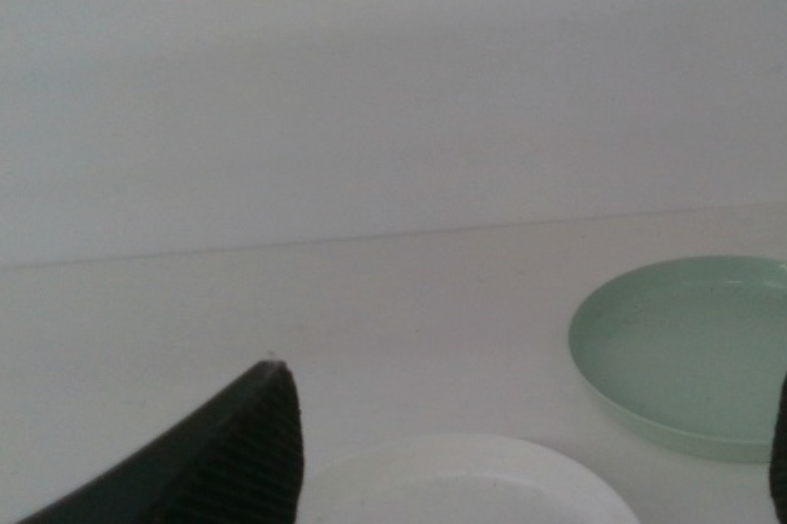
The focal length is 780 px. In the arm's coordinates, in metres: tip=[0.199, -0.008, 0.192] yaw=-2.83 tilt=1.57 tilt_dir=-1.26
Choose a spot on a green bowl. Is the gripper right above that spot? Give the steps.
Green bowl: at (739, 346)
Spot straight below the gripper: below the image
Gap right in the image ~ 0.119 m
Gap up in the image ~ 0.313 m
Image right, in the arm's axes = (cos(yaw), sin(yaw)) = (cos(-2.83), sin(-2.83)) = (-0.952, -0.307)
Image up, in the arm's axes = (-sin(yaw), cos(yaw)) = (0.307, -0.952)
Move = gap right * image right + gap up * image up = 0.119 * (-0.952, -0.307) + 0.313 * (0.307, -0.952) = (-0.017, -0.335) m
New position = tip + move = (0.199, -0.008) + (-0.017, -0.335) = (0.182, -0.343) m
Distance to move = sqrt((-0.017)**2 + (-0.335)**2) = 0.335 m
Lined up (within 0.02 m)? 0.335 >= 0.02, so no
